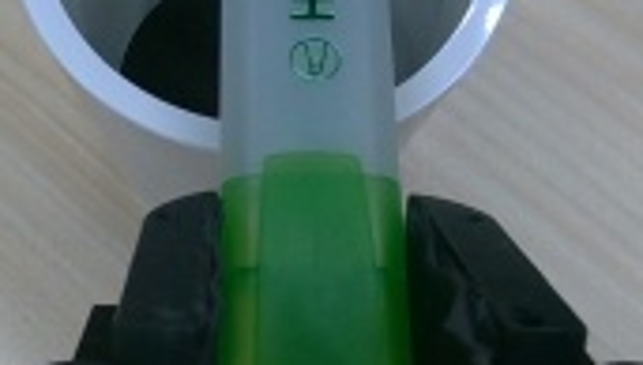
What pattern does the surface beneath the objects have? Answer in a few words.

Light wood grain

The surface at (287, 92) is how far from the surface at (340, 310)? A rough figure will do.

Approximately 3 centimeters

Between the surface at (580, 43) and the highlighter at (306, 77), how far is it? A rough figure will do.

Approximately 16 centimeters

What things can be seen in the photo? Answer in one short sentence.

A green-capped pen-like object held between black gripper fingers, and a white round container on a wooden-looking surface.

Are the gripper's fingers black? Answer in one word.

Yes

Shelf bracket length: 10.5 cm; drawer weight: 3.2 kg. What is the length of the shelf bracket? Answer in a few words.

10.5 cm

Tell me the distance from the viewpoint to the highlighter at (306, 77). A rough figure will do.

Approximately 10 centimeters

